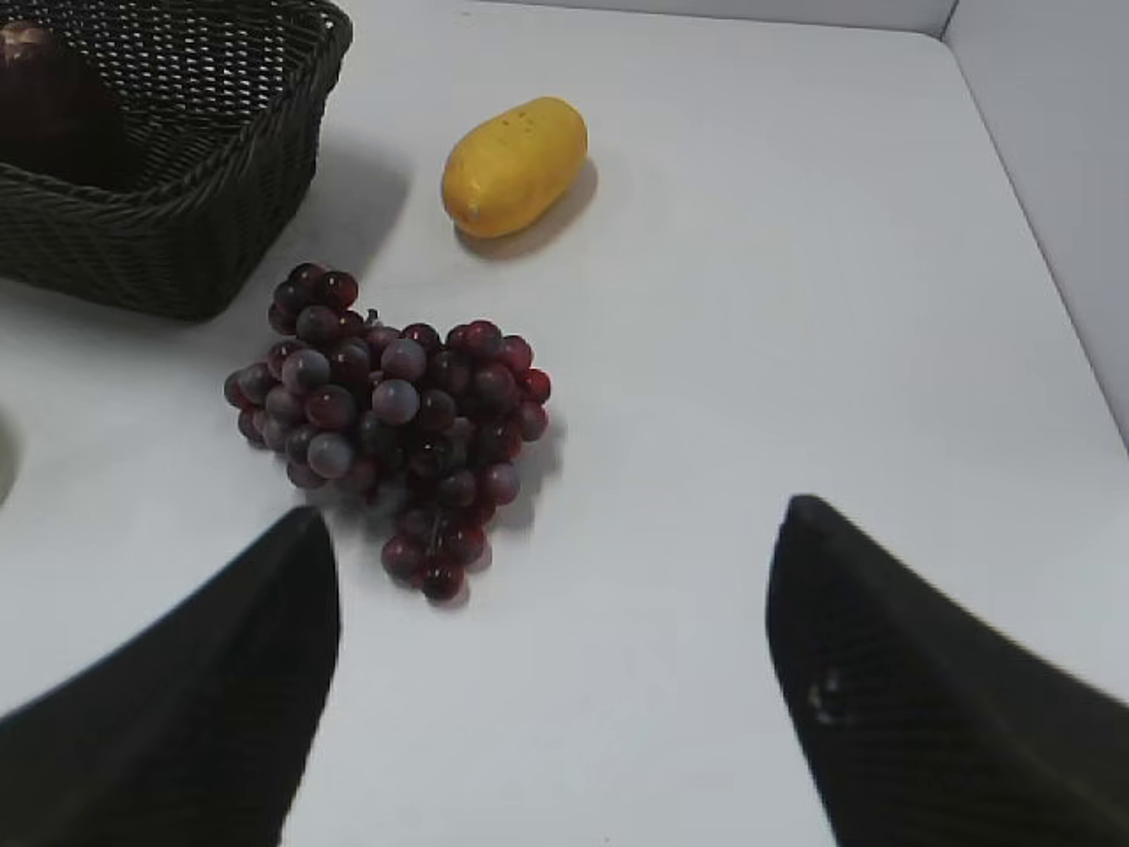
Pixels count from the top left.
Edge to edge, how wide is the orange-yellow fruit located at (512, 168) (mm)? 63 mm.
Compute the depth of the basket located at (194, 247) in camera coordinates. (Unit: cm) 40.9 cm.
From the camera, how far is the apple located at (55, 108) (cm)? 44.0 cm.
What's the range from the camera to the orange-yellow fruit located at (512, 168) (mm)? 482 mm.
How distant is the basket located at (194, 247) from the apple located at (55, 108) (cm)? 11.7 cm.
